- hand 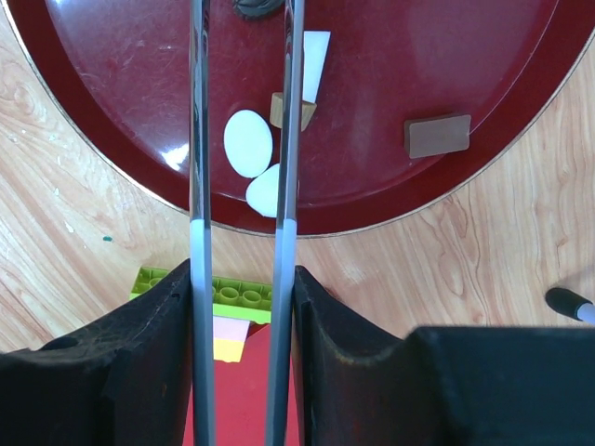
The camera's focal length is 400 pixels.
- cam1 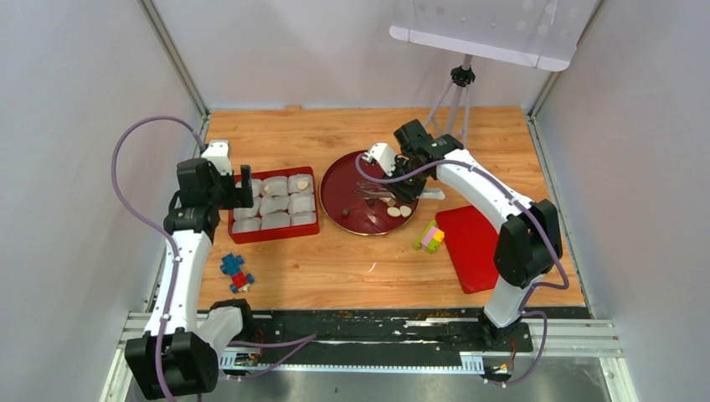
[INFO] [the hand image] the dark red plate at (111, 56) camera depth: 21cm
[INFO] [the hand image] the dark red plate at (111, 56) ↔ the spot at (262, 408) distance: 30cm
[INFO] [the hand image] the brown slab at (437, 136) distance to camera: 24cm
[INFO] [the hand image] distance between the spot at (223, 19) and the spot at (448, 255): 22cm
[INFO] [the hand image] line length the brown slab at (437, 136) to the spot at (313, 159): 7cm
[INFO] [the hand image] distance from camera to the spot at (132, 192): 25cm
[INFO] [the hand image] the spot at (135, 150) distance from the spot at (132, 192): 3cm
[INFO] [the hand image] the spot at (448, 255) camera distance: 30cm
